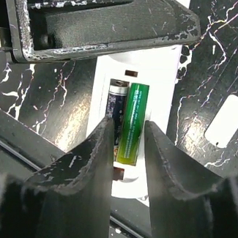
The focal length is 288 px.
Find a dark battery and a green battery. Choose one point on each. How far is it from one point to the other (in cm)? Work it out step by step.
Dark battery: pixel (116, 100), depth ≈ 15.2 cm
Green battery: pixel (134, 119), depth ≈ 15.0 cm
Difference across the image ≈ 1.4 cm
Depth difference = 15.2 - 15.0 = 0.2 cm
Distance = √(difference across the image² + depth difference²) = √(1.4² + 0.2²) = 1.4 cm
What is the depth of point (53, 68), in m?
0.367
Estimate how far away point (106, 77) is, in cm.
15.4
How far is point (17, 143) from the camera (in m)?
0.373
